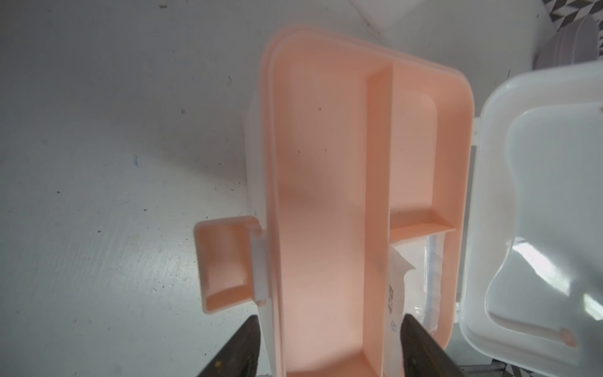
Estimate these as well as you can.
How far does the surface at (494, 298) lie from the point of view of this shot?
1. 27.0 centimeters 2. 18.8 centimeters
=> 2.
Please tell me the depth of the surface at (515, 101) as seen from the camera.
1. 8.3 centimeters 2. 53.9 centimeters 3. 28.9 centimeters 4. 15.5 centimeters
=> 4.
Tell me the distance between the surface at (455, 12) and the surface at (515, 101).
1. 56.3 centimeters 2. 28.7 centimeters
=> 2.
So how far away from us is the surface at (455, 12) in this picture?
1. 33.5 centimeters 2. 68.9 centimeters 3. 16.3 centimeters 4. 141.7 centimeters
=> 1.
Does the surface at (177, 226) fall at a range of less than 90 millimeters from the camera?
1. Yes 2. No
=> 2.
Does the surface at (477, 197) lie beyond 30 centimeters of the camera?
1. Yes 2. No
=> 2.
